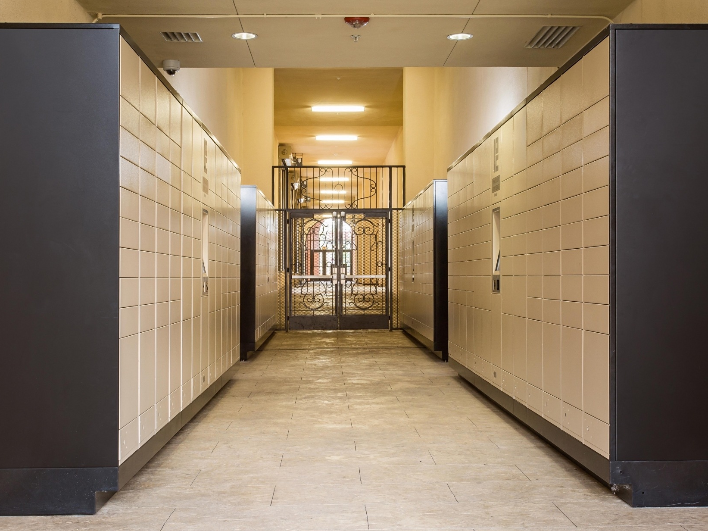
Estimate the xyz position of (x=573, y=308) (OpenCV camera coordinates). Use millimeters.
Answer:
(1232, 241, 4020)

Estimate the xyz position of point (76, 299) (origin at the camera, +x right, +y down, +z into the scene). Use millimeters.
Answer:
(-1322, 163, 3399)

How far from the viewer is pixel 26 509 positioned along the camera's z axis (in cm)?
335

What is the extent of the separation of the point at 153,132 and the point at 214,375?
9.07 feet

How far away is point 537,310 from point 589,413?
108 centimetres

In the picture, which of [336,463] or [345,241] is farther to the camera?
[345,241]

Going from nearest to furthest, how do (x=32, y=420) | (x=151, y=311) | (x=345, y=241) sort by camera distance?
(x=32, y=420) < (x=151, y=311) < (x=345, y=241)

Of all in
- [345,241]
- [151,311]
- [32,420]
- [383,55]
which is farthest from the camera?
[345,241]

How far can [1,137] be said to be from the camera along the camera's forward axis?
11.1 ft

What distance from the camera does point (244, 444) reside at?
4786 millimetres

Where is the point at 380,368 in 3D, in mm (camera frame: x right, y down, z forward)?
(319, 1230, 8535)

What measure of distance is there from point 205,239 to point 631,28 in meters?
3.50

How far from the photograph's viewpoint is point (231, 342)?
24.0ft

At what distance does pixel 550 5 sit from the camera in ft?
15.6

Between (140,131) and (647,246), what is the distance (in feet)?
8.72

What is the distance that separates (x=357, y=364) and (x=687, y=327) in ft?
18.8

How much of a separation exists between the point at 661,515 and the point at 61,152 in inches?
130

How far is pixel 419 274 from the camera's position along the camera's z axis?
425 inches

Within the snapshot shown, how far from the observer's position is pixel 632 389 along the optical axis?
3.47 metres

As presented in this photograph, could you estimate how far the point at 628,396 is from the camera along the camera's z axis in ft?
11.4

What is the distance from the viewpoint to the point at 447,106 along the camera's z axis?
1222 centimetres

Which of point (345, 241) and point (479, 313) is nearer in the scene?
point (479, 313)
